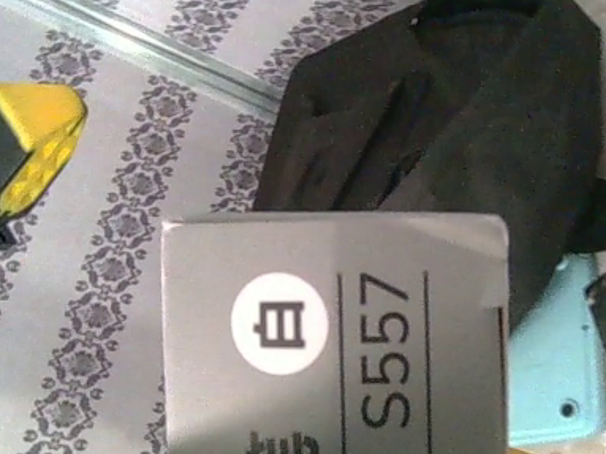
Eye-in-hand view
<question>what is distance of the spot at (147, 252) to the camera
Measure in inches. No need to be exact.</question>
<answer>~32 inches</answer>
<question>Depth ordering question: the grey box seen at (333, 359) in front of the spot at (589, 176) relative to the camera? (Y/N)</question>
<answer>Y</answer>
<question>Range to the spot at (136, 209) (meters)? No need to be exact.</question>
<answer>~0.83 meters</answer>
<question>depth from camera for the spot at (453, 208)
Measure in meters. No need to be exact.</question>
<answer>~0.34 meters</answer>
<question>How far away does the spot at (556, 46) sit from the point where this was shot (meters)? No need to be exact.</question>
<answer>~0.34 meters</answer>
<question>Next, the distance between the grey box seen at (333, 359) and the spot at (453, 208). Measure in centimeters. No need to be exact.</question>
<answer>~29 centimeters</answer>
